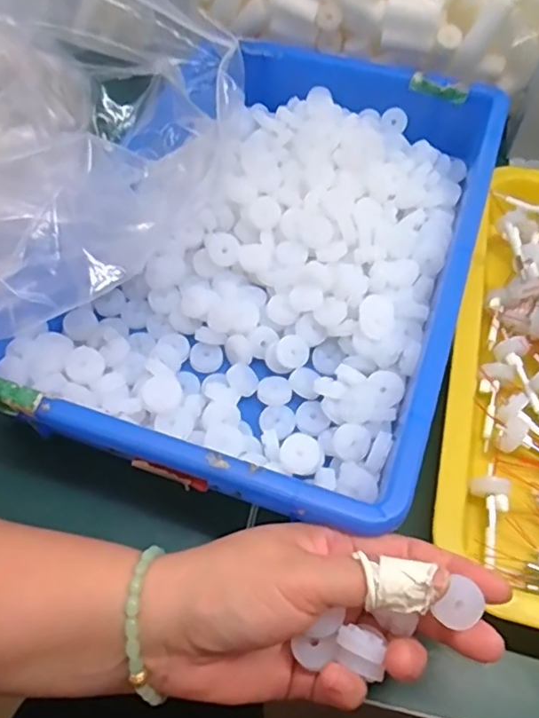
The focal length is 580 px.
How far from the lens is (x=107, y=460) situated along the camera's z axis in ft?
1.08

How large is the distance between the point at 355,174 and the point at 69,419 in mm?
254

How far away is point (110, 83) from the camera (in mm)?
377

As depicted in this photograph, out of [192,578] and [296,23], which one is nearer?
[192,578]

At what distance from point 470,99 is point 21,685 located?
18.61 inches

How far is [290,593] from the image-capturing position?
22.1 centimetres

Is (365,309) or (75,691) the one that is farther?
(365,309)

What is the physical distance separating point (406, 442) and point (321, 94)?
0.32 metres

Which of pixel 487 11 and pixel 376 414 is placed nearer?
pixel 376 414

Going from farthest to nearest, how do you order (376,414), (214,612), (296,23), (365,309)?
1. (296,23)
2. (365,309)
3. (376,414)
4. (214,612)

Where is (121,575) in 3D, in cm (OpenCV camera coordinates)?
(-6.2, 9.0, 23.6)

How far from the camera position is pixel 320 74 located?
0.48 meters

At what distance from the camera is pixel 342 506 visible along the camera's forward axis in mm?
256

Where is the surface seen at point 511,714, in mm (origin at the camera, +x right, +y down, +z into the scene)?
(114, 168, 265)

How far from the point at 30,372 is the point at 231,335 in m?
0.12

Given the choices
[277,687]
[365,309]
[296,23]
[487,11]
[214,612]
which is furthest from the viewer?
[296,23]

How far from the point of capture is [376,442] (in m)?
0.31

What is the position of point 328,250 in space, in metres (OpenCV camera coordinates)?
(0.039, -0.070, 0.379)

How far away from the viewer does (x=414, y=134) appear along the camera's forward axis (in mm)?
479

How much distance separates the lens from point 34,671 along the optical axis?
0.23 metres

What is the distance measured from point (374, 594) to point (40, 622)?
0.436ft

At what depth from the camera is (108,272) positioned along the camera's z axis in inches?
11.32

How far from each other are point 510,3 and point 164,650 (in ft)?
1.57
